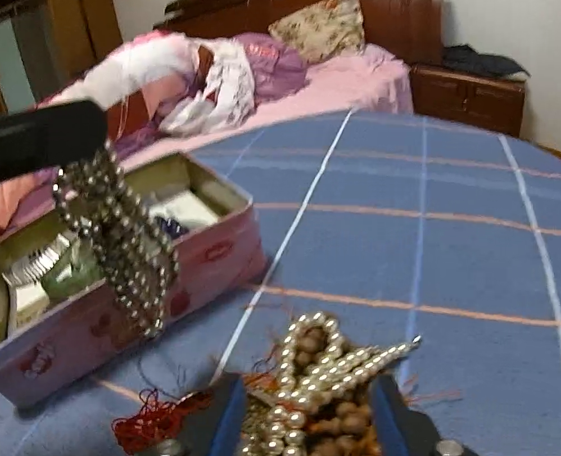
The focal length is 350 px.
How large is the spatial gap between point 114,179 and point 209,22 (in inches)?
93.24

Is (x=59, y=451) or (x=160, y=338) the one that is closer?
(x=59, y=451)

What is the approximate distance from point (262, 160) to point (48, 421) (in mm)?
292

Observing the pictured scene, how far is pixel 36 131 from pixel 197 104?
941mm

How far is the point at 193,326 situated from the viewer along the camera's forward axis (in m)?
0.193

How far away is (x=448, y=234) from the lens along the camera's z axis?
220mm

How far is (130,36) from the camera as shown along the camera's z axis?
2649 millimetres

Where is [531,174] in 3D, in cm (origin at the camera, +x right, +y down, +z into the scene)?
(23.6, -6.5, 26.5)

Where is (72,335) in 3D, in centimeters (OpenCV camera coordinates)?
(-11.5, 5.3, 15.7)

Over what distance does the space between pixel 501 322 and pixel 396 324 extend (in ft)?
0.203

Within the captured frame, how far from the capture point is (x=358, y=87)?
1166mm

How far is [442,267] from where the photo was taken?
0.197 metres

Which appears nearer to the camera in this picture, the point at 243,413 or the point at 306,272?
the point at 243,413

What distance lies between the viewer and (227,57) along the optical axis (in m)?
1.070

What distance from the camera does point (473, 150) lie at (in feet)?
1.022

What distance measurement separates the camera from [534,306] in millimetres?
158

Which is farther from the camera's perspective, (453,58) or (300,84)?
(453,58)
